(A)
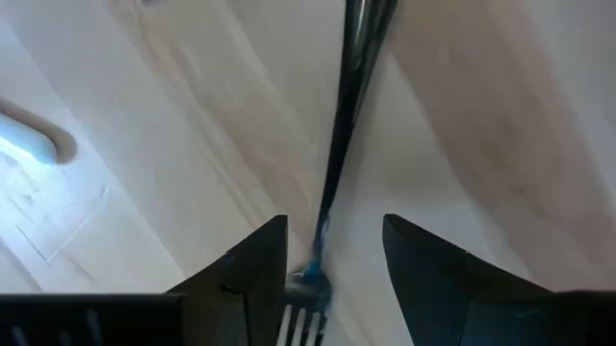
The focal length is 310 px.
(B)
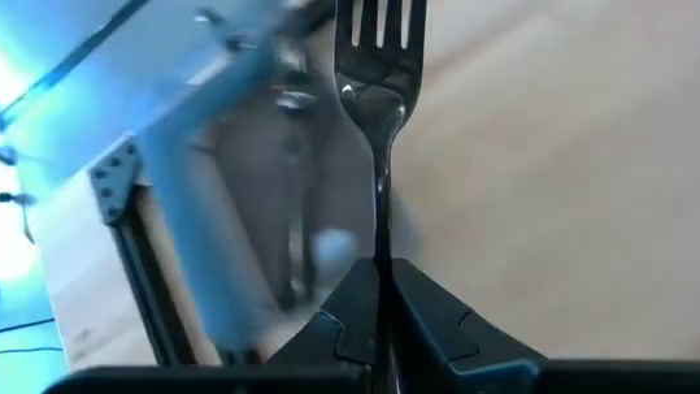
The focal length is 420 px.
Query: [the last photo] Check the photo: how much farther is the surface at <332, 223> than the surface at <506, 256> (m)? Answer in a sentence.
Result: The extra depth of the surface at <332, 223> over the surface at <506, 256> is 0.045 m.
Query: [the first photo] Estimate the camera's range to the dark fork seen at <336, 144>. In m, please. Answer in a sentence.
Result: The image puts the dark fork seen at <336, 144> at a depth of 0.128 m.
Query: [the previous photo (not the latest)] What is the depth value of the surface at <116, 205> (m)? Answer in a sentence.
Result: The surface at <116, 205> appears at a camera distance of 0.155 m.
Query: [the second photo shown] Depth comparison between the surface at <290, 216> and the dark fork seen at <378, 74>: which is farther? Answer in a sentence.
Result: Of the surface at <290, 216> and the dark fork seen at <378, 74>, the camera is farther from the surface at <290, 216>.
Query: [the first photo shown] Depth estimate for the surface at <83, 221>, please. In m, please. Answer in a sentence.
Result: In camera coordinates, the surface at <83, 221> has a depth of 0.162 m.
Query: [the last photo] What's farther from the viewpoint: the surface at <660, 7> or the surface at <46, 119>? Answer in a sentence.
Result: Of the surface at <660, 7> and the surface at <46, 119>, the one farther from the camera is the surface at <46, 119>.
